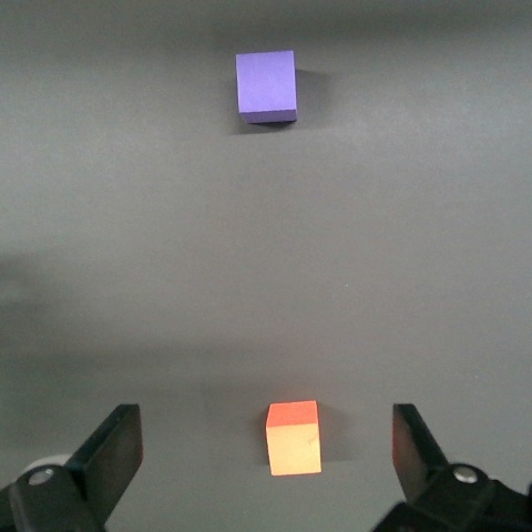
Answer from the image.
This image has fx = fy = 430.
The purple block at pixel (265, 74) doesn't move. Which direction in the frame, up or down, does the orange block at pixel (292, 421) have to travel to reach it?

Up.

With an aperture of 3 cm, is the gripper wide enough for the orange block at pixel (292, 421)? (yes/no)

No.

